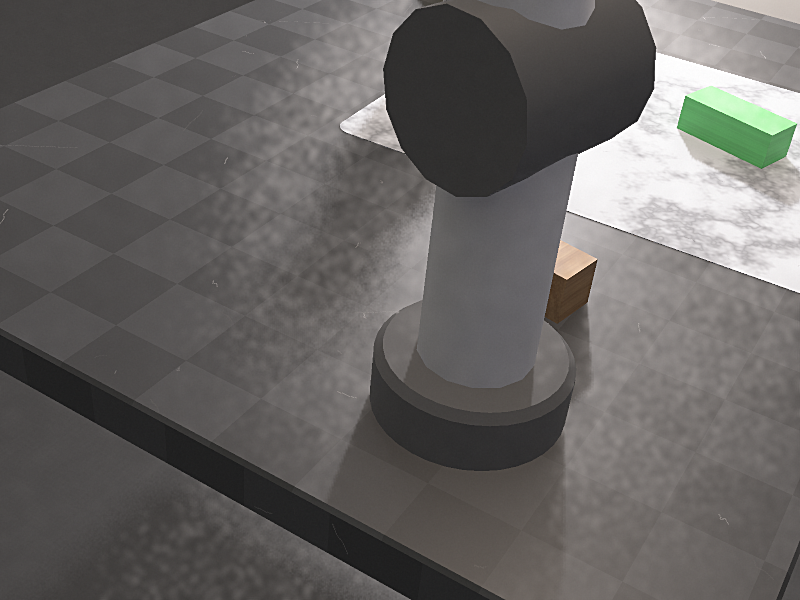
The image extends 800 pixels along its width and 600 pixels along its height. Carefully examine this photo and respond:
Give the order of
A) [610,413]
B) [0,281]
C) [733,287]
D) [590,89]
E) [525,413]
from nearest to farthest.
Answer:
[590,89] → [525,413] → [610,413] → [0,281] → [733,287]

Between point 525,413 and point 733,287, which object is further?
point 733,287

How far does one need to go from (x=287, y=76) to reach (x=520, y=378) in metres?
0.399

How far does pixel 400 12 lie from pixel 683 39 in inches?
9.69

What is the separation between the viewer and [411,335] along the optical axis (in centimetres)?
48.5

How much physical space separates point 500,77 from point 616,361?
0.224m

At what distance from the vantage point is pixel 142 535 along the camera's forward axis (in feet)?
4.181

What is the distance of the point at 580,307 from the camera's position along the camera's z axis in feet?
1.883

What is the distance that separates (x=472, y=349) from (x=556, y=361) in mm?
52

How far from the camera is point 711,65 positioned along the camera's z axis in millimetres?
866

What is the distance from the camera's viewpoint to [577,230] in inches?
25.15

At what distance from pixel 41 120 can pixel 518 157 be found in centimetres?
43.7

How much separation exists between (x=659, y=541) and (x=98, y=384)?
0.264m

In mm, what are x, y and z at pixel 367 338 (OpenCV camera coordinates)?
(-17, 20, 536)

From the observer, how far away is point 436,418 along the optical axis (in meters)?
0.448

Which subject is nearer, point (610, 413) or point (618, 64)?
point (618, 64)

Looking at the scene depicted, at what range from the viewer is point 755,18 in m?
0.966

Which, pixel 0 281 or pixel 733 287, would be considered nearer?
pixel 0 281

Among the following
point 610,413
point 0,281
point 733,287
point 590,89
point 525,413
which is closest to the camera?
point 590,89

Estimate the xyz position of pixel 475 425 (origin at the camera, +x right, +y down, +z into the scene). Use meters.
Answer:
(0.032, 0.053, 0.445)

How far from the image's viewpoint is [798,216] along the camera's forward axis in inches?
26.55

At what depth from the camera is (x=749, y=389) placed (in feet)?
1.736

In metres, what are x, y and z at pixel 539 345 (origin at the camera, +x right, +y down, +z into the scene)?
(0.065, 0.021, 0.487)
